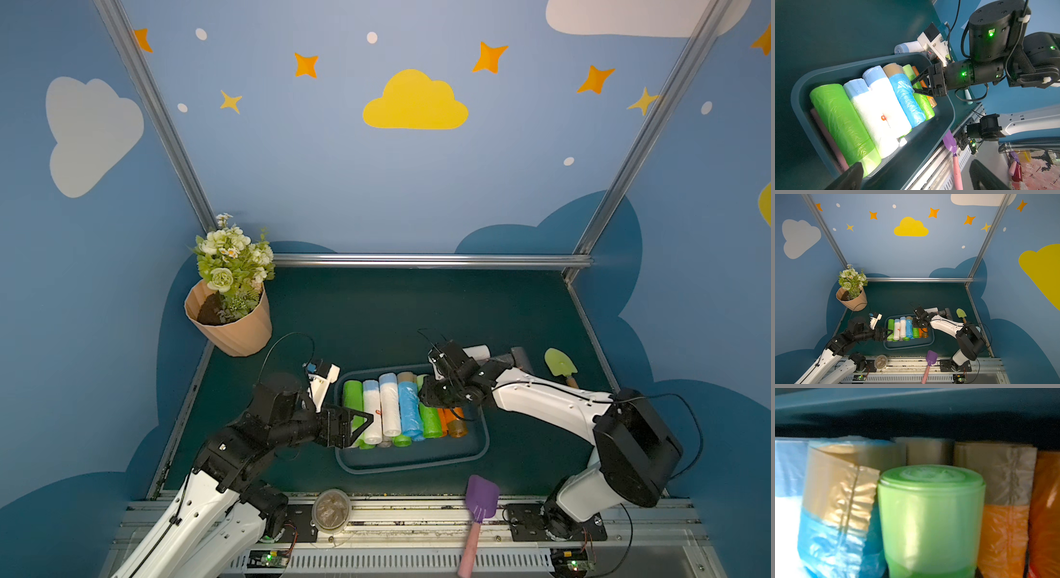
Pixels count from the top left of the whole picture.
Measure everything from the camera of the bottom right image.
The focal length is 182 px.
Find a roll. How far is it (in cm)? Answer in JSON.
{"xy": [930, 518], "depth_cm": 6.4}
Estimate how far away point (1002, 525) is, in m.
0.09
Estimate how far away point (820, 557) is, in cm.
7.5
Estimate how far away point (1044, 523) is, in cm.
8.8
